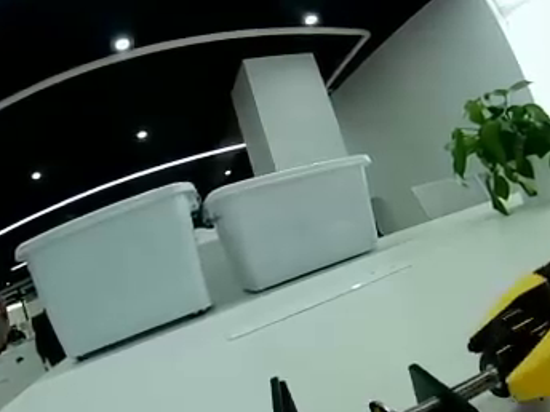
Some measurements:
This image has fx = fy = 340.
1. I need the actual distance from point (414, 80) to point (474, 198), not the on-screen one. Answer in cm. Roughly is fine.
237
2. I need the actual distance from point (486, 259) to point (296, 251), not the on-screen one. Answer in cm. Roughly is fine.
44
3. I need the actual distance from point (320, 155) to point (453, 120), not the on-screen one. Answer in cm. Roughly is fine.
126
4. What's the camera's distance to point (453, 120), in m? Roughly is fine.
2.68
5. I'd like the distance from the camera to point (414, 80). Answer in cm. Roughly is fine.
301
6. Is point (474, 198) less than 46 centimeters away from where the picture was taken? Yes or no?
No.
